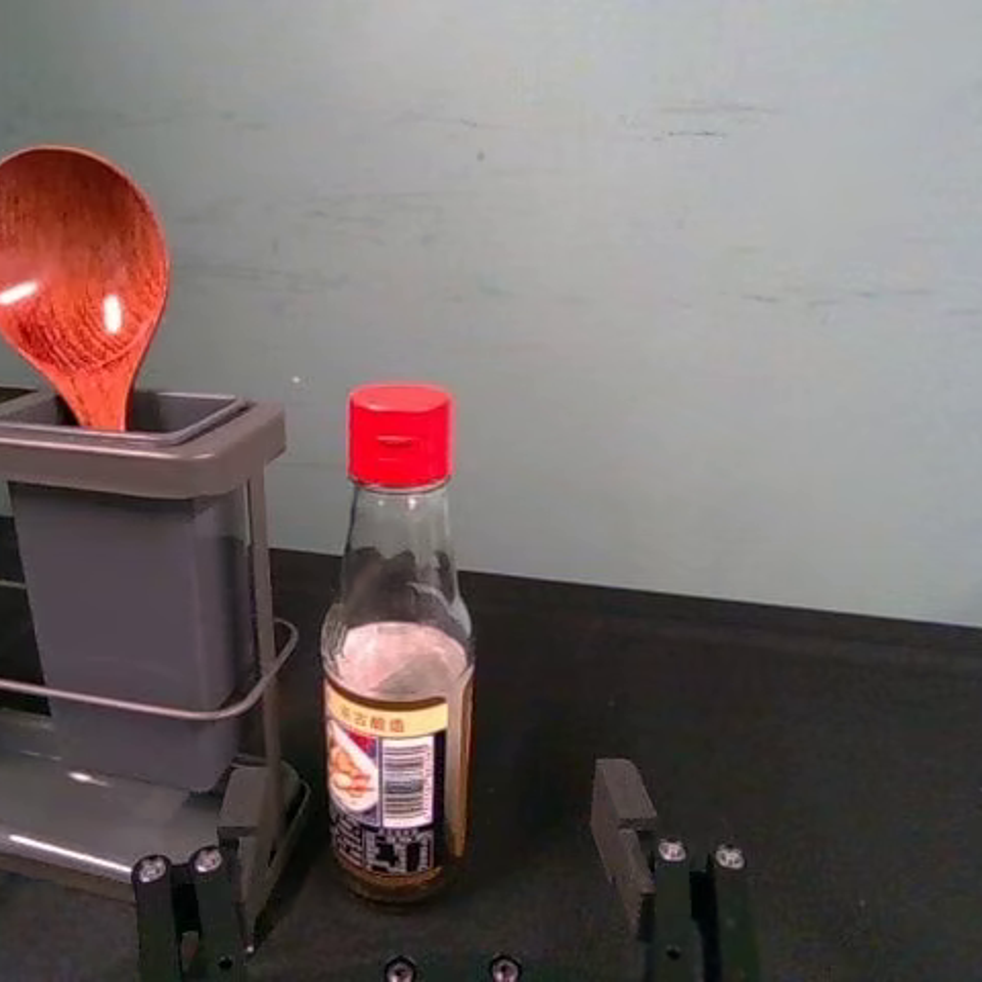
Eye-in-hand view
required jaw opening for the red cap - 27 millimetres.
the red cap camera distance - 213 millimetres.
